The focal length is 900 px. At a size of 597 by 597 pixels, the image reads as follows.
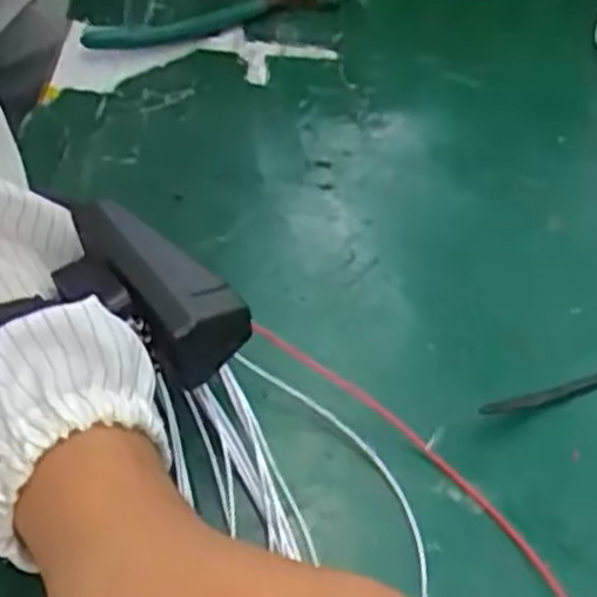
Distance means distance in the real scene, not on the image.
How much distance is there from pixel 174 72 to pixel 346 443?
0.223 meters

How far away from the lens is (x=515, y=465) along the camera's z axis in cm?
34.6

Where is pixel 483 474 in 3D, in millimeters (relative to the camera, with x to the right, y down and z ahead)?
(69, 66, 341)

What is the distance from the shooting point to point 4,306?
0.286 metres

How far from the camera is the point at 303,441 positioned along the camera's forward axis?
350 millimetres

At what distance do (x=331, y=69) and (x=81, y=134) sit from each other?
13.9 centimetres

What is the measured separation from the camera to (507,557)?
323 millimetres

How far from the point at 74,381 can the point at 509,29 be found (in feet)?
1.207

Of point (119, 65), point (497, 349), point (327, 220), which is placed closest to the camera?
point (497, 349)

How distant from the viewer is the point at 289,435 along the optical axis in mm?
352

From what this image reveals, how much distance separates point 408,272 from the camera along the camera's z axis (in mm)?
404

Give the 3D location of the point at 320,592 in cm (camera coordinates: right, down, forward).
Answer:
(0.5, 6.7, 20.3)

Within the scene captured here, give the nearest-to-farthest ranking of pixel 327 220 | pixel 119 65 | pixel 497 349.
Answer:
pixel 497 349, pixel 327 220, pixel 119 65

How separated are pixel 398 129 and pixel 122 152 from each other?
13.7 cm

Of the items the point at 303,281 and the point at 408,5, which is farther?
the point at 408,5

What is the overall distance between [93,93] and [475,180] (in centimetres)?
19.5

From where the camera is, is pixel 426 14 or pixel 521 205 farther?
pixel 426 14

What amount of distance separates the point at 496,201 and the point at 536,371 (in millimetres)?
97

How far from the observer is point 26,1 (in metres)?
0.700

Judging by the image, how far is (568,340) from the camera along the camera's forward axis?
38.2 centimetres

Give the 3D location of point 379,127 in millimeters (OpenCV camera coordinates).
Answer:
(40, -85, 452)

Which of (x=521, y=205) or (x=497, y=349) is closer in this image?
(x=497, y=349)

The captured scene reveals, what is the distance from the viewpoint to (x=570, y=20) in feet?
1.795
